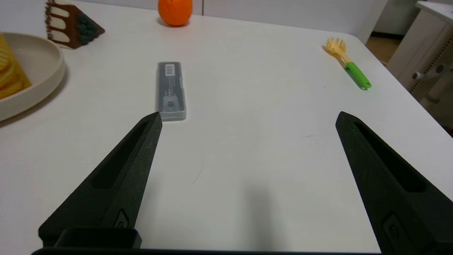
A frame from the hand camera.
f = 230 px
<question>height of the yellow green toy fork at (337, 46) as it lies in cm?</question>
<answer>roughly 1.9 cm</answer>
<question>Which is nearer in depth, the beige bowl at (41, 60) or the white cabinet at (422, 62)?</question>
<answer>the beige bowl</answer>
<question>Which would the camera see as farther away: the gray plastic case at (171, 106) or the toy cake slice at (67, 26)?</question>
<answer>the toy cake slice</answer>
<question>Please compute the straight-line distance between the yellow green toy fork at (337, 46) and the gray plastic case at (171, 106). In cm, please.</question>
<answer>roughly 38.4 cm</answer>
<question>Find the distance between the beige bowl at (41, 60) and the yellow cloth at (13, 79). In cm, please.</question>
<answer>roughly 8.9 cm</answer>
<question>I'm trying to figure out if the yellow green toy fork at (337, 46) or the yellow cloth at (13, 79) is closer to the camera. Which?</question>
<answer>the yellow cloth</answer>
